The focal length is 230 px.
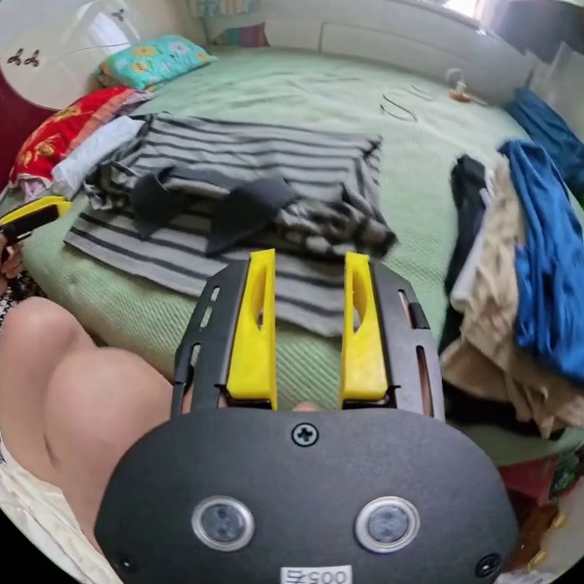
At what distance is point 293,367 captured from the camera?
0.727 ft

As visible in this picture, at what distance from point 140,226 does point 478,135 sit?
0.86m

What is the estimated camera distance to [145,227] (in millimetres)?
288

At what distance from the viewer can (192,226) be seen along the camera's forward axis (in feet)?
0.96

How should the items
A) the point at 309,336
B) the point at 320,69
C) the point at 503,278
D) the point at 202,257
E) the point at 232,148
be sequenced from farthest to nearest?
1. the point at 320,69
2. the point at 232,148
3. the point at 202,257
4. the point at 309,336
5. the point at 503,278

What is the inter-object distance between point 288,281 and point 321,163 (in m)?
0.22

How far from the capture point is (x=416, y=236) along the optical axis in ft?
0.87

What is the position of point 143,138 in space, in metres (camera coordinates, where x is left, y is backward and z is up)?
(0.300, -0.324, 0.281)

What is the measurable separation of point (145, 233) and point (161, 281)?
9.0cm

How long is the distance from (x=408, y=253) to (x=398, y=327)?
220 mm

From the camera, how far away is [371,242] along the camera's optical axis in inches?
9.32

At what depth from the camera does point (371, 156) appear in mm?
326

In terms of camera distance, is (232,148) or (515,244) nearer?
(515,244)

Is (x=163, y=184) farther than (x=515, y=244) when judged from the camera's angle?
Yes

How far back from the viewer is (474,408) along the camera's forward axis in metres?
0.17

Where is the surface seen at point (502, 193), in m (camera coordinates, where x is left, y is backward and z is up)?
(-0.253, -0.179, 0.110)

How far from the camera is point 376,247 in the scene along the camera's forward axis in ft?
0.78

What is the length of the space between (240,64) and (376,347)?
116.8cm

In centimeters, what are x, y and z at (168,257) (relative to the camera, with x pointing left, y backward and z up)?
(16.4, -27.6, 4.1)

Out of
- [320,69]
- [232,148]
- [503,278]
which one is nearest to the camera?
[503,278]

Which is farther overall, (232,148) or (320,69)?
(320,69)

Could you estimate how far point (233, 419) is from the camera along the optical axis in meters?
0.05

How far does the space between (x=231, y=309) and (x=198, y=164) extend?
34.4 centimetres
